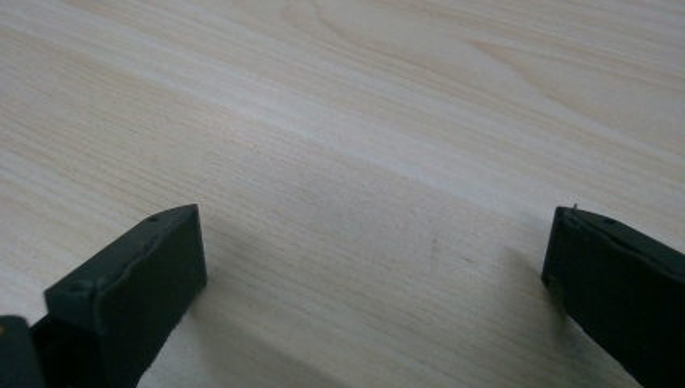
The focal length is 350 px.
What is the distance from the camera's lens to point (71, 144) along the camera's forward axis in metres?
0.118

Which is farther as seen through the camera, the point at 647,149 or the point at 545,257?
the point at 647,149

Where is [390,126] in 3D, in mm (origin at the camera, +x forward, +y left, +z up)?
(121, -17, 23)

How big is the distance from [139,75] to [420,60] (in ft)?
0.353

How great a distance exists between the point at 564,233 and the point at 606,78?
9.2 cm

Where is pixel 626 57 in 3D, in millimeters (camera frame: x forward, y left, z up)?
(137, -112, 54)

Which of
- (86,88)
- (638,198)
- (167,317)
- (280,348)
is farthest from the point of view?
(86,88)

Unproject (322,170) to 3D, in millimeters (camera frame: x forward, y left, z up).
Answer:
(113, 6, 7)

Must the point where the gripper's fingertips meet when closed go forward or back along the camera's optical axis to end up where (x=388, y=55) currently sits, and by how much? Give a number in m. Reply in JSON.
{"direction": "forward", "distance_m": 0.025}

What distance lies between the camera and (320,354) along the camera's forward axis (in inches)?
3.48

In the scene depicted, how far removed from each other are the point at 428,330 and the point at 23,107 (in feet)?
0.511

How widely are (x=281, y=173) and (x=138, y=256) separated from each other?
59 millimetres

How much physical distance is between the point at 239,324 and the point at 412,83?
0.328ft

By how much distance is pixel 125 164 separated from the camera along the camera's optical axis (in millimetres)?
114

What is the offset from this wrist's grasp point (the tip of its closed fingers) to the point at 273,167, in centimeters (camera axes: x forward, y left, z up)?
(0.1, 3.1, 1.5)

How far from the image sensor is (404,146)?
0.118 meters

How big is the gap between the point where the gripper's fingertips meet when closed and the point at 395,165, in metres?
0.018

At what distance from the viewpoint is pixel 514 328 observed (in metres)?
0.091

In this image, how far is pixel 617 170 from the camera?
0.372 feet

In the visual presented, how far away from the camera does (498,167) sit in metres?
0.114

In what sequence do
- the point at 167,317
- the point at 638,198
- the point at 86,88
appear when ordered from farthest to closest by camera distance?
1. the point at 86,88
2. the point at 638,198
3. the point at 167,317

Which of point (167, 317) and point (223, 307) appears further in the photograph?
point (223, 307)

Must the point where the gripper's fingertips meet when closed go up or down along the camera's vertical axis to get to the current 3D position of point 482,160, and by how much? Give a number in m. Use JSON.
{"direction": "up", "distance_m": 0.017}

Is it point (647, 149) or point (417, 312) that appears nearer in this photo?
point (417, 312)

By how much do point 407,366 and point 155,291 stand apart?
61 mm

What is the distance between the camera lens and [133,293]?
5.7cm

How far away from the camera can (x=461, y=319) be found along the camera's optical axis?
92mm
